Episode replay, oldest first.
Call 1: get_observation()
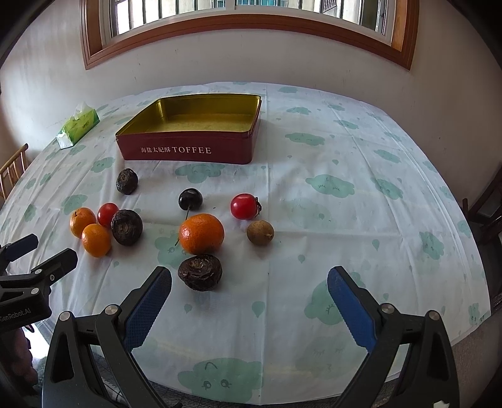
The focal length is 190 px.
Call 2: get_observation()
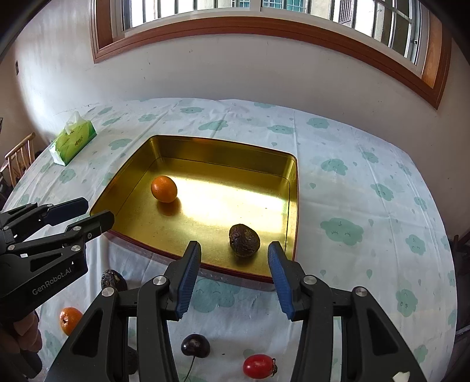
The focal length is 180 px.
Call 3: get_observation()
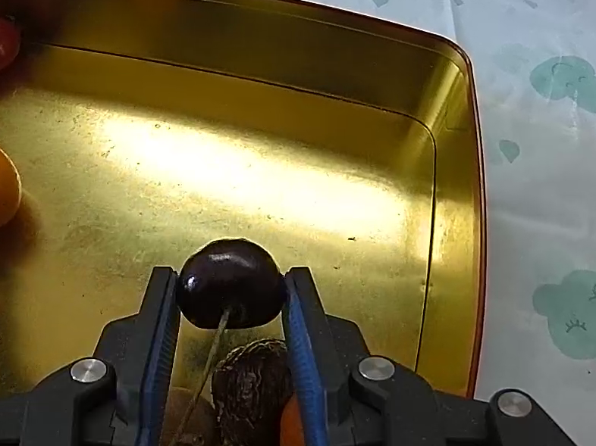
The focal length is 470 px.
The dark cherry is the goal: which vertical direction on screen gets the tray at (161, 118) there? down
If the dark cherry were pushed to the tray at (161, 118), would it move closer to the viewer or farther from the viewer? farther
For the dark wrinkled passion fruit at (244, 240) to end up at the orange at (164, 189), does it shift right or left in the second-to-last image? left
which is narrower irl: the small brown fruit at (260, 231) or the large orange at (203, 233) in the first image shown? the small brown fruit
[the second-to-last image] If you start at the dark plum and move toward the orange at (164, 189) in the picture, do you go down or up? up
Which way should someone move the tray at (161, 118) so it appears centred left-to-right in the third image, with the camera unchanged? right
